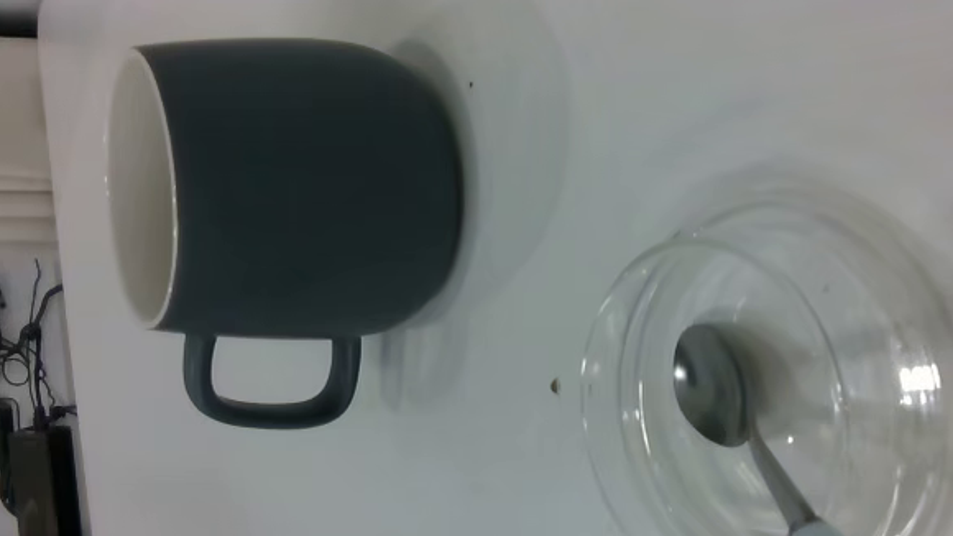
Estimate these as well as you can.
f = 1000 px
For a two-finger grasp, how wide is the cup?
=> About 11.0 cm.
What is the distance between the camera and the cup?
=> About 27.1 cm.
